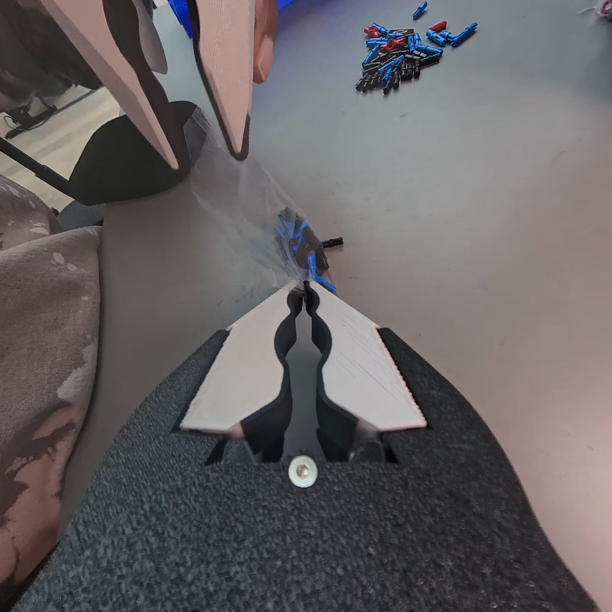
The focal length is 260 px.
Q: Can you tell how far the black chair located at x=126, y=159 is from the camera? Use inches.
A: 11.1 inches
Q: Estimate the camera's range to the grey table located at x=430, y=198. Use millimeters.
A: 179 millimeters
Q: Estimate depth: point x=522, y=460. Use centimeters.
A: 11.6 centimeters
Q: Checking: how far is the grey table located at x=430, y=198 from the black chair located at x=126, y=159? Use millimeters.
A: 314 millimeters
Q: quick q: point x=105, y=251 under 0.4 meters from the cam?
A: yes
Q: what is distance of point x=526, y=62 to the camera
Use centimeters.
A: 19.6 centimeters
